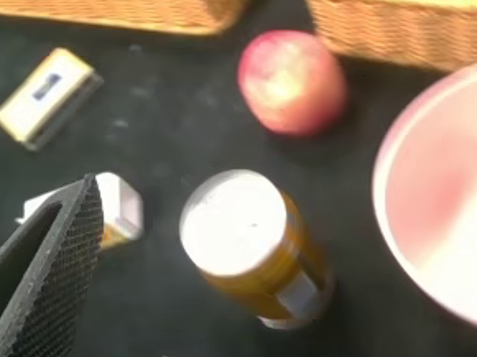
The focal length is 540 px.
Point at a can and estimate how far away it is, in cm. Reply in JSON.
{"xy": [254, 252], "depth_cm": 27.4}
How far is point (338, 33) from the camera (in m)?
0.406
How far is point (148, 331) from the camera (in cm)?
38.2
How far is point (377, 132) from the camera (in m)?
0.382
